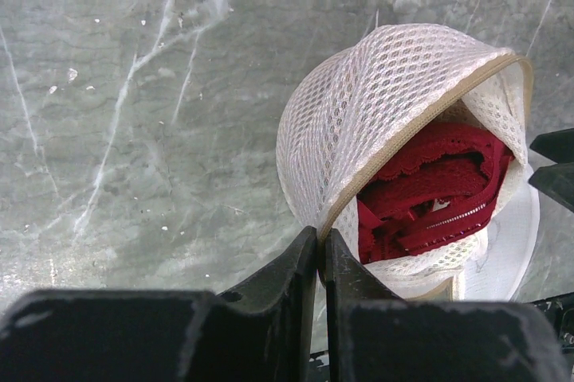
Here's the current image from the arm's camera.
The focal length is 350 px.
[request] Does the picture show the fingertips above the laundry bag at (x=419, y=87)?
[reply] No.
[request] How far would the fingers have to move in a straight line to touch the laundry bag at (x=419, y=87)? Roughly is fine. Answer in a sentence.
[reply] Distance from the claw tips to the laundry bag at (x=419, y=87) is estimated at 7 cm.
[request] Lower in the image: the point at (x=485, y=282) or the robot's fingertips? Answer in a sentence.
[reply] In the image, the point at (x=485, y=282) appears lower than the robot's fingertips.
